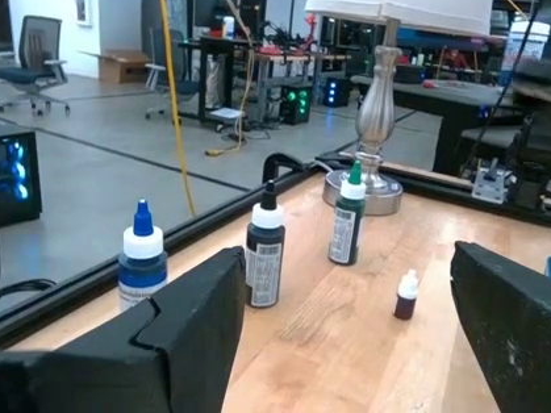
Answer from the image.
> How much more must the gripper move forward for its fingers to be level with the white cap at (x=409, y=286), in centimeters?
25.6 centimeters
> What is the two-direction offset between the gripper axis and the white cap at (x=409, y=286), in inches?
right: 3.5 inches; down: 7.1 inches
